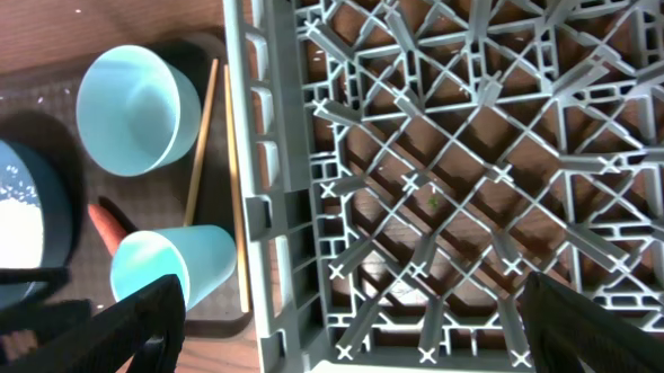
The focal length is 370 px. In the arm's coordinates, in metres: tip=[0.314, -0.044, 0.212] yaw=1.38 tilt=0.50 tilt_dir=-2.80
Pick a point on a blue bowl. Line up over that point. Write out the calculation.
Blue bowl: pixel (49, 240)
Going straight down, the gripper lands at: (428, 210)
Error right in the image: about -0.391 m
Error up in the image: about -0.042 m
Image right, in the arm's axes = (cos(yaw), sin(yaw)) = (cos(1.38), sin(1.38)) = (0.190, 0.982)
Image up, in the arm's axes = (-sin(yaw), cos(yaw)) = (-0.982, 0.190)
Move = error right * image right + error up * image up = -0.391 * (0.190, 0.982) + (-0.042) * (-0.982, 0.190) = (-0.033, -0.392) m
Goal = tip + move = (0.314, -0.044) + (-0.033, -0.392) = (0.281, -0.436) m
Distance to move = sqrt((-0.033)^2 + (-0.392)^2) = 0.393 m
Lined up already (within 0.02 m)? 0.393 >= 0.02, so no
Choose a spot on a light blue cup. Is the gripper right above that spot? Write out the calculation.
Light blue cup: pixel (139, 104)
Going straight down, the gripper lands at: (428, 210)
Error right in the image: about -0.294 m
Error up in the image: about 0.101 m
Image right, in the arm's axes = (cos(yaw), sin(yaw)) = (cos(1.38), sin(1.38)) = (0.190, 0.982)
Image up, in the arm's axes = (-sin(yaw), cos(yaw)) = (-0.982, 0.190)
Move = error right * image right + error up * image up = -0.294 * (0.190, 0.982) + 0.101 * (-0.982, 0.190) = (-0.155, -0.270) m
Goal = tip + move = (0.314, -0.044) + (-0.155, -0.270) = (0.159, -0.314) m
Distance to move = sqrt((-0.155)^2 + (-0.270)^2) = 0.311 m
Lined up (within 0.02 m)? 0.311 >= 0.02, so no
